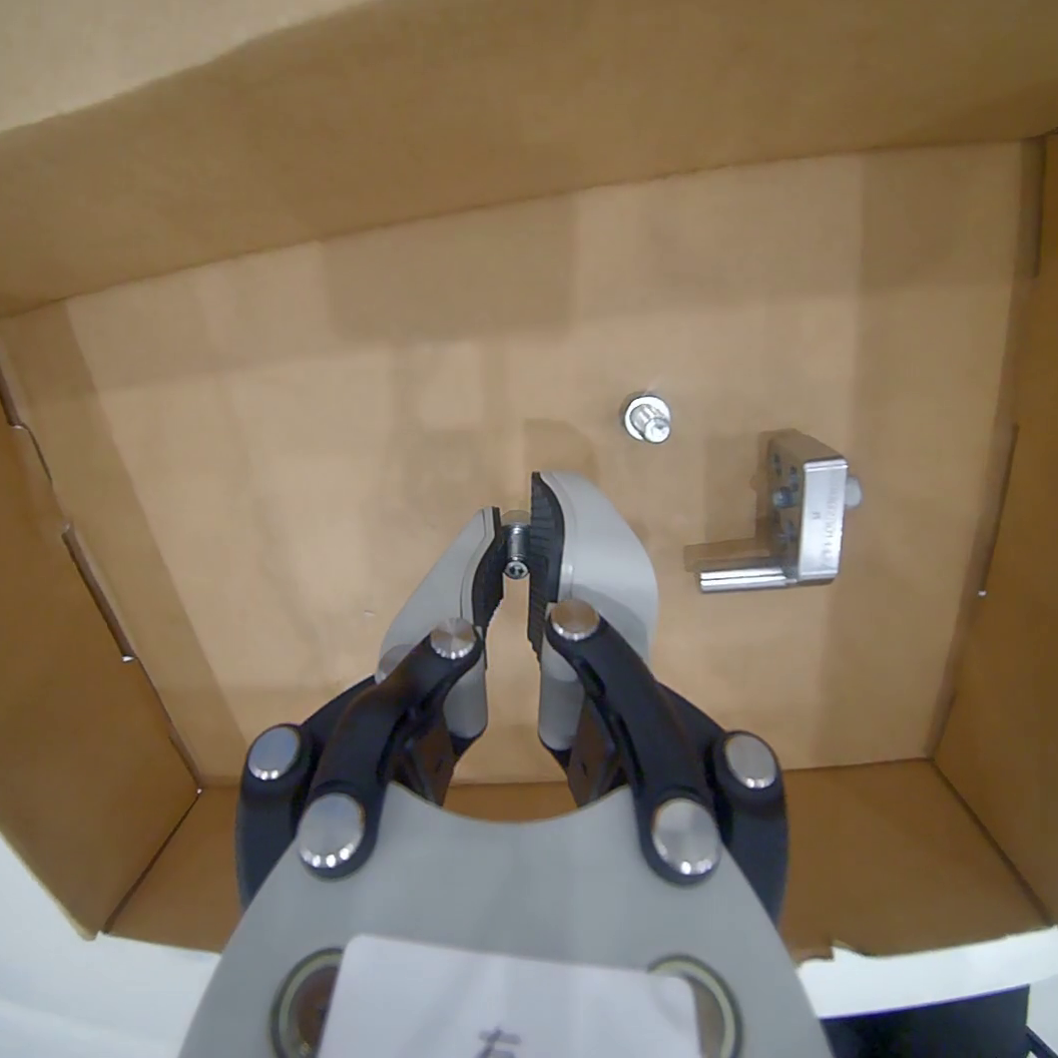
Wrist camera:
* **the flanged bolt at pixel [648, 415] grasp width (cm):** 1.2
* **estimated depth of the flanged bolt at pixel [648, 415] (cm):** 12.8
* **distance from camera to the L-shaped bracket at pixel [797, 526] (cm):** 12.4
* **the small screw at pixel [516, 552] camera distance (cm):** 12.2
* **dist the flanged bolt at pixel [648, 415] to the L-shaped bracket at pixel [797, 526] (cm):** 4.8
